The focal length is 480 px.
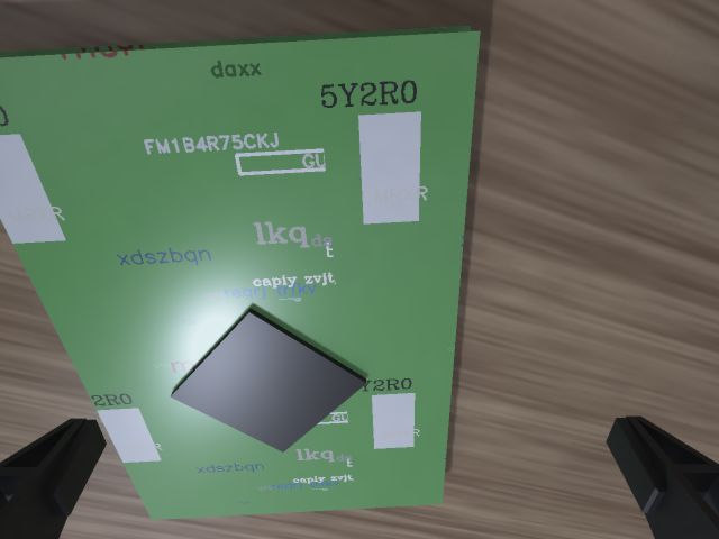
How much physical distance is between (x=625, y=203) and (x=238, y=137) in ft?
0.457

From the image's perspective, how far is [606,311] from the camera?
0.205m

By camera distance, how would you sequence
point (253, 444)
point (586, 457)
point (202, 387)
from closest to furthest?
point (202, 387)
point (253, 444)
point (586, 457)

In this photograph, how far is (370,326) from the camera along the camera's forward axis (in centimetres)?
18.9

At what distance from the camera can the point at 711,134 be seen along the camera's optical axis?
165 millimetres

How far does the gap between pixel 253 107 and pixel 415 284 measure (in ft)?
0.273

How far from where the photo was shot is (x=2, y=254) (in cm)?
18.2

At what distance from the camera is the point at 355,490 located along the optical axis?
0.248 m

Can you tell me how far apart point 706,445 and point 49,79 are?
33.2cm

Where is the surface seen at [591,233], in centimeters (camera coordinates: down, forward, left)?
(-1.4, 18.4, -8.9)

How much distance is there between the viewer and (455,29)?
144 mm

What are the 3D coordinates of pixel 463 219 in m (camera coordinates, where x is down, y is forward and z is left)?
(-0.017, 0.165, -0.036)

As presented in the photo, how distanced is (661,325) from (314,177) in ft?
0.542

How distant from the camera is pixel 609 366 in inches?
8.79

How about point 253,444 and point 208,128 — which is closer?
point 208,128

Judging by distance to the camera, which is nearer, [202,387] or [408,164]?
[408,164]

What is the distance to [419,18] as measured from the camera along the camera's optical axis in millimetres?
143
